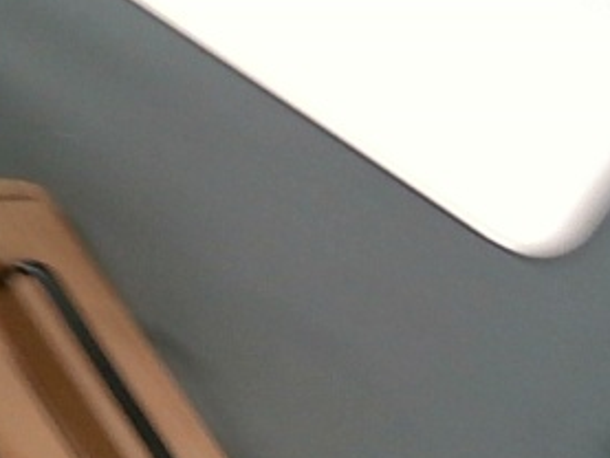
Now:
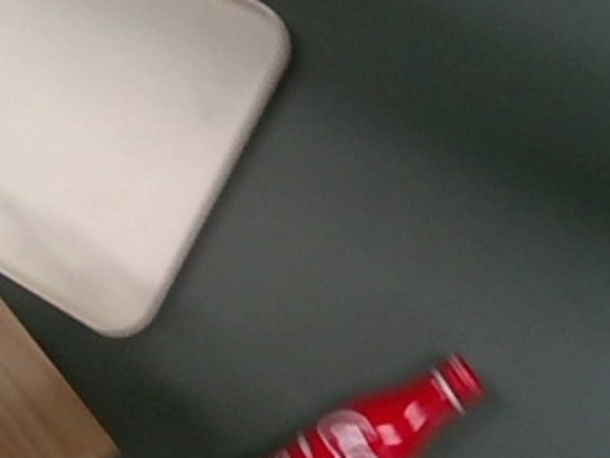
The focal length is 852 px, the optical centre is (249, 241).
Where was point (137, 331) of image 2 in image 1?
[556, 250]
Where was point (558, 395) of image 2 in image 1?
out of view
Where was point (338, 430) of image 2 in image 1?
out of view
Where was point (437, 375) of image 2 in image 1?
out of view
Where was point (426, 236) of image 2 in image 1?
out of view
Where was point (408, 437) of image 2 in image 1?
out of view
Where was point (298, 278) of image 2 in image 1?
out of view
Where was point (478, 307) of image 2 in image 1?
out of view
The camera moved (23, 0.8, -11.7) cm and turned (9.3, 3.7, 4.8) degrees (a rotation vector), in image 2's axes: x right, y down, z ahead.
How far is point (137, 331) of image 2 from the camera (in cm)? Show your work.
Match in image 1: (556, 250)
Lens distortion: small
Without the rotation = (556, 250) rotated by (-9.3, -3.7, -4.8) degrees = (504, 365)
Disparity in x = 504 - 137 = 367 px
Pixels from centre = 504 - 249 = 255 px
Depth = (focal length * move right - pixels from centre * move ahead) / disparity = (852 * 23 - 255 * (-11.7)) / 367 = (19596 - (-2983.5)) / 367 = 22579.5 / 367 = 61.5 cm
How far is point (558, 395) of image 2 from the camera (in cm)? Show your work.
Match in image 1: out of view, so can't triangulate
Estimated depth: about 55.5 cm
